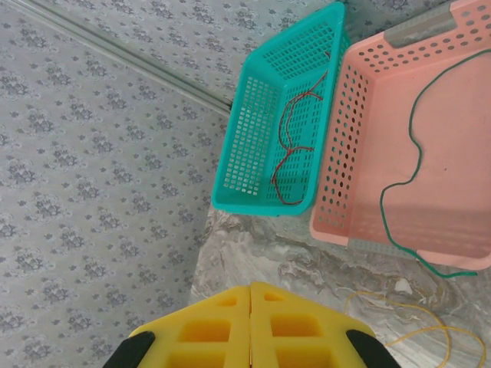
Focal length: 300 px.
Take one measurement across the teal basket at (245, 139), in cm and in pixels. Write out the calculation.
Physical size ≈ 35.6 cm
Edge pixels: (258, 215), (302, 19)
Apparent size = √((302 − 258)² + (215 − 19)²) = 201 px
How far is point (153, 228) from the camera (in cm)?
78.3
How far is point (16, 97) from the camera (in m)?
0.622
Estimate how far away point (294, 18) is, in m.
0.554
